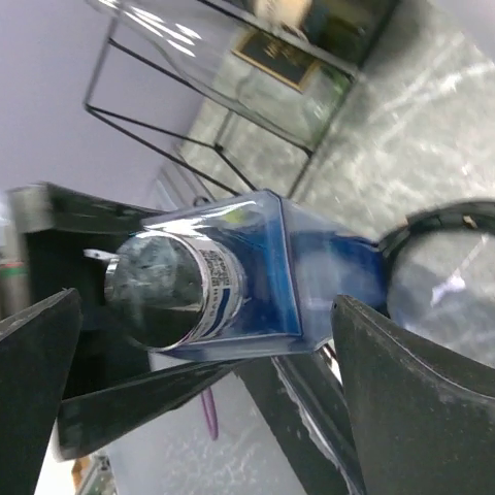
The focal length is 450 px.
> State the distance between the gripper fingertips and the blue bottle.
The blue bottle sits 1.8 cm from the gripper's fingertips.
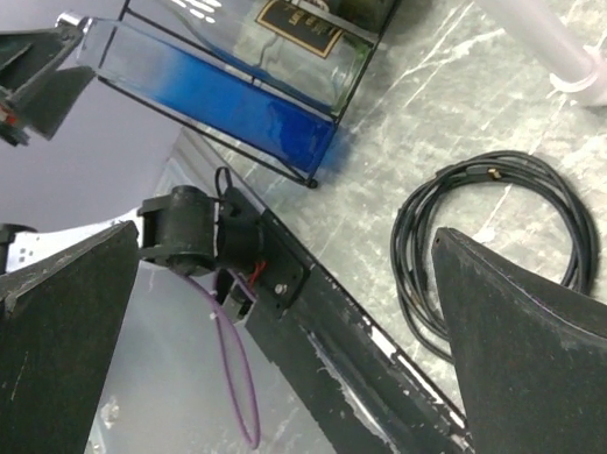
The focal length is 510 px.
> State the distance between the gripper fingertips and the rack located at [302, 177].
The rack sits 43.1 cm from the gripper's fingertips.
